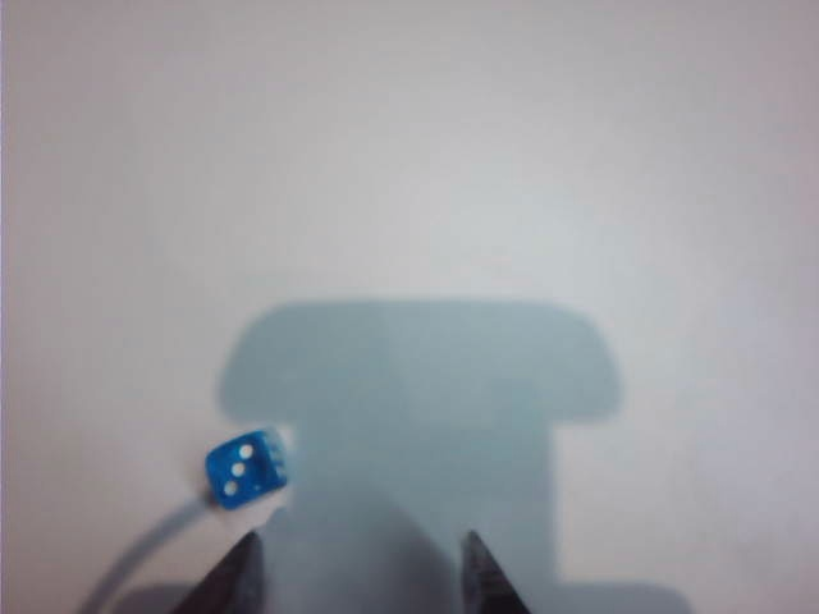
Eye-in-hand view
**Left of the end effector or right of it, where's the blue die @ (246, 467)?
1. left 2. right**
1. left

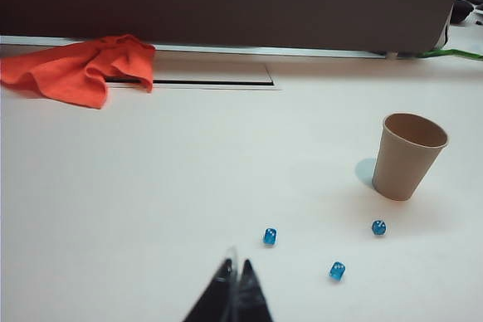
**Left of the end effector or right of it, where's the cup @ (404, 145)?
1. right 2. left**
1. right

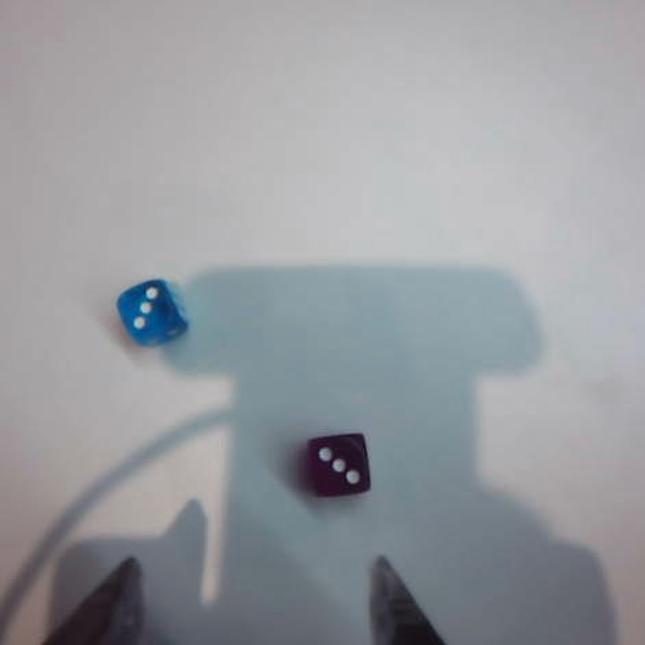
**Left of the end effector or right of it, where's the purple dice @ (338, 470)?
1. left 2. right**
2. right

